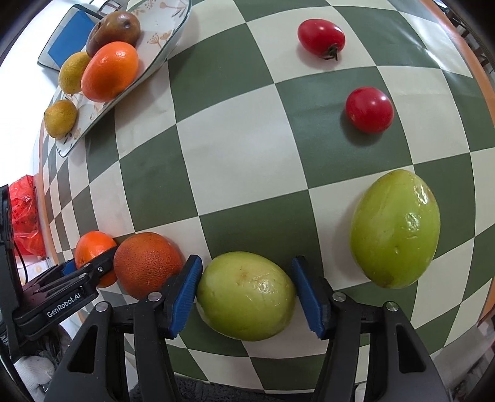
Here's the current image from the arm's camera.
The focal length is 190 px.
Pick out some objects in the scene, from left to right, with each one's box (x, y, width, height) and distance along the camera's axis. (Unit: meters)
1. brown fruit: [114, 233, 69, 67]; 0.100 m
2. red cherry tomato: [345, 87, 49, 47]; 0.076 m

